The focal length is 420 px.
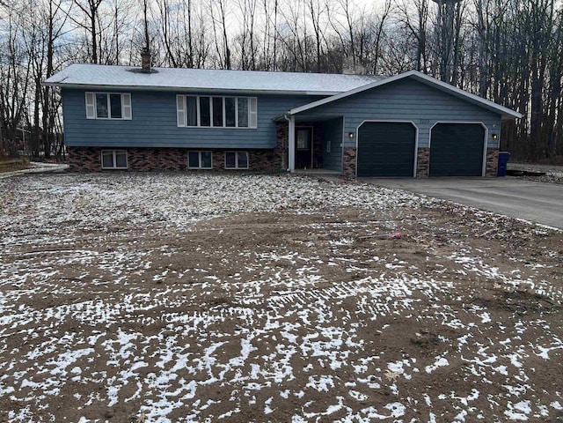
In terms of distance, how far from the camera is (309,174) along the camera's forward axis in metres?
15.0

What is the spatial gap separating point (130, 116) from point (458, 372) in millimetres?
17013

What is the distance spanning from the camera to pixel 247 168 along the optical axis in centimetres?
1859

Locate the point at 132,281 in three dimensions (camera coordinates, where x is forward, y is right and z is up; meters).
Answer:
(3.79, -1.36, -0.64)

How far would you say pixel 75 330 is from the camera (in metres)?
2.88

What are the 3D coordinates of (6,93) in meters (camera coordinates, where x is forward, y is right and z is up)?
(29.28, -19.38, 8.28)

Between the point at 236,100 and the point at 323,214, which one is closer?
the point at 323,214

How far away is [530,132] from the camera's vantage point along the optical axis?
26688 millimetres

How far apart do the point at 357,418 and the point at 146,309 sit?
6.03 ft

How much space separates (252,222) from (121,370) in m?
4.15

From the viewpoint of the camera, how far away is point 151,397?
2.21 meters

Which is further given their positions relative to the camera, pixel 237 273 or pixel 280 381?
pixel 237 273

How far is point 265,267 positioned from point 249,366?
1784 mm

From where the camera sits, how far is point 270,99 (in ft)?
58.5

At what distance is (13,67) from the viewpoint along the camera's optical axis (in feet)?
93.3

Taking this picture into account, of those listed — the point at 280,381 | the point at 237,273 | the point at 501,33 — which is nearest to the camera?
the point at 280,381

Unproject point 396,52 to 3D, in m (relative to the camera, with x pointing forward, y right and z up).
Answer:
(29.83, 8.25, 11.40)

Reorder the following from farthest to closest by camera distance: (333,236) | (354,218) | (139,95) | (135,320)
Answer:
1. (139,95)
2. (354,218)
3. (333,236)
4. (135,320)

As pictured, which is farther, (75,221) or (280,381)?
(75,221)

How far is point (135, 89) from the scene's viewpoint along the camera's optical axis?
1656 centimetres

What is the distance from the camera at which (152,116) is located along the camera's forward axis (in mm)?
17172

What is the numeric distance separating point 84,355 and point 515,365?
103 inches

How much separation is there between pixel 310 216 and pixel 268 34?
88.2 feet
